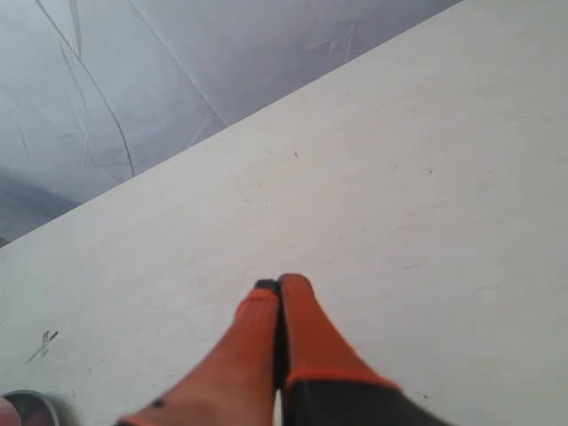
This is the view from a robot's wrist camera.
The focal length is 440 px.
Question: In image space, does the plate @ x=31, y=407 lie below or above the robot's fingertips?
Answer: Below

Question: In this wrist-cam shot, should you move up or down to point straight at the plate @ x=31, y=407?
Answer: Down

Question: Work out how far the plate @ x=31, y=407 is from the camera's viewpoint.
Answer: About 42.5 centimetres

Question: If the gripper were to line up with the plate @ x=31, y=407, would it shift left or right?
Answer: Left

